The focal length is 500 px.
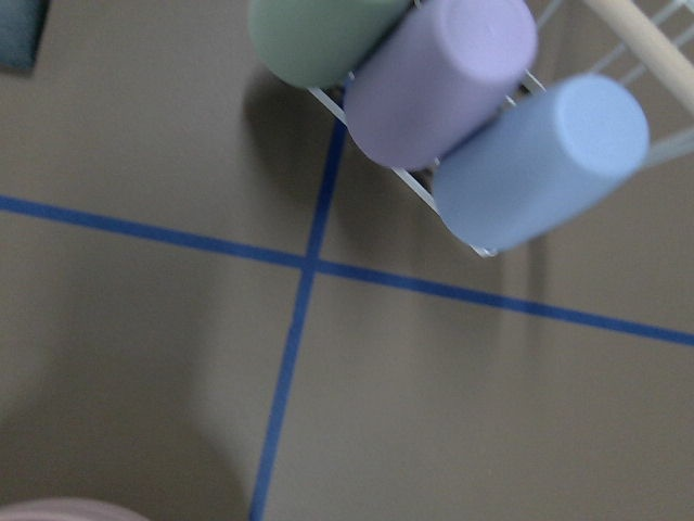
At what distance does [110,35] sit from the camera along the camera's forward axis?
1.165 feet

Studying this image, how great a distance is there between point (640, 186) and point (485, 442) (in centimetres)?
24.2

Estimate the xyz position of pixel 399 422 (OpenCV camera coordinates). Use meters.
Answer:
(0.038, 0.120, 0.367)

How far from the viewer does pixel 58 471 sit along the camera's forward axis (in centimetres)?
33.1

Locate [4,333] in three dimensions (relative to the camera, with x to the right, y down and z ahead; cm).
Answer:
(-22.8, 5.0, 33.2)

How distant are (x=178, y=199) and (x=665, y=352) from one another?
1.299 feet

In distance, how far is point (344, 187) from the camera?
0.373 meters

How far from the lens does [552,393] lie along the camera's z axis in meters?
0.386

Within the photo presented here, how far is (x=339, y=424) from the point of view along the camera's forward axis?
36.1cm

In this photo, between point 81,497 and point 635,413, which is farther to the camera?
point 635,413

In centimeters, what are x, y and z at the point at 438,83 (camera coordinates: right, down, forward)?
(4.4, -8.6, 24.5)

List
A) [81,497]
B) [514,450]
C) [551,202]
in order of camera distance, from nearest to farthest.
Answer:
[551,202]
[81,497]
[514,450]

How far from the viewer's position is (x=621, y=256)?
0.403 m

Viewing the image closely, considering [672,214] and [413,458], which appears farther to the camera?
[672,214]

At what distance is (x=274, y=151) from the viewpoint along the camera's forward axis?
0.367 metres

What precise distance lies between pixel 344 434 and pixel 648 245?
0.287 metres

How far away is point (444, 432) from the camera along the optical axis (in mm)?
372

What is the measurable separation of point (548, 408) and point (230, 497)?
24.3 cm

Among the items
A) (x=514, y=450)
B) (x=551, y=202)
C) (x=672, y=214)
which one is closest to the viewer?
(x=551, y=202)

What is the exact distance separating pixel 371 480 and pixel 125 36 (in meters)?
0.363

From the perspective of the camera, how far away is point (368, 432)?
363 mm

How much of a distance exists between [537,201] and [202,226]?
0.223m
